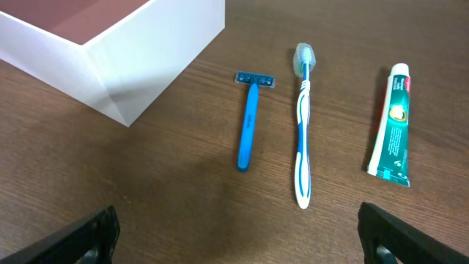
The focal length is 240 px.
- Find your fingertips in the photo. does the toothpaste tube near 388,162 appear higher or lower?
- In the photo, the toothpaste tube near 388,162 appears higher than the fingertips.
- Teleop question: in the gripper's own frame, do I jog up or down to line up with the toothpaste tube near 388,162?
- The gripper should go down.
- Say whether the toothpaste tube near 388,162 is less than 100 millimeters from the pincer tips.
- no
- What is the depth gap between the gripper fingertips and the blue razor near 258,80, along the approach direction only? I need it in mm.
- The blue razor near 258,80 is 189 millimeters ahead.
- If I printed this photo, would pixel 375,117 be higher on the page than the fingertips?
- Yes.
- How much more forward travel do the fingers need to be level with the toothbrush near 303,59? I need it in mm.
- Approximately 201 millimeters.
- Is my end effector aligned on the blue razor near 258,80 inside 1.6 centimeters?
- no
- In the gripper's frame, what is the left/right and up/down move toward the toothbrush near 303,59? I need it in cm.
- Move the gripper 7.8 centimeters to the right and 3.4 centimeters up.
